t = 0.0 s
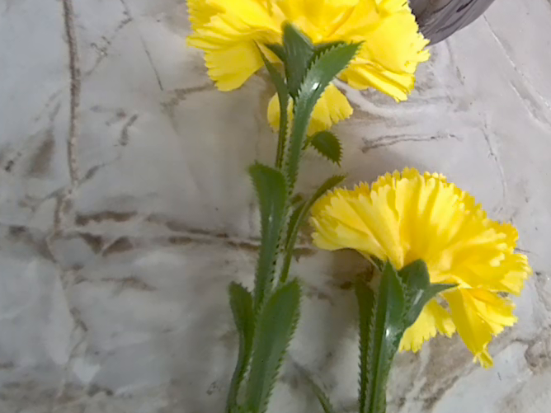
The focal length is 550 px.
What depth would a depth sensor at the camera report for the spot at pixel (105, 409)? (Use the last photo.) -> 166 millimetres or so.
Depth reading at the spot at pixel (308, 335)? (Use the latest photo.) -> Depth: 194 millimetres.
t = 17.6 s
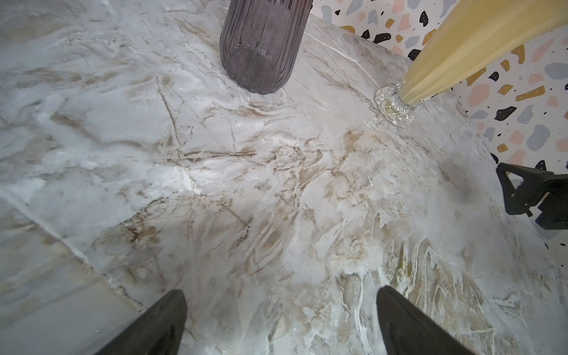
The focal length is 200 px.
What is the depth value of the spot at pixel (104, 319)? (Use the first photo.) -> Looks like 170 millimetres.
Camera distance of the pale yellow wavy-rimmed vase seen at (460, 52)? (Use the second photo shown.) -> It's about 278 millimetres away.
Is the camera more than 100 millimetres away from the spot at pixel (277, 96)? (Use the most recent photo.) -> Yes.
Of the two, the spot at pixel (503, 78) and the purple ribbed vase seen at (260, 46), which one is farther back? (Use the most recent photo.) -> The spot at pixel (503, 78) is deeper.
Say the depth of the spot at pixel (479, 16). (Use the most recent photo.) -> Its depth is about 250 millimetres.
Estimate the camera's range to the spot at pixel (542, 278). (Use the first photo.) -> Around 245 millimetres.
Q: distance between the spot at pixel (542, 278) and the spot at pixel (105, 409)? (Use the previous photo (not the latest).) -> Around 187 millimetres.
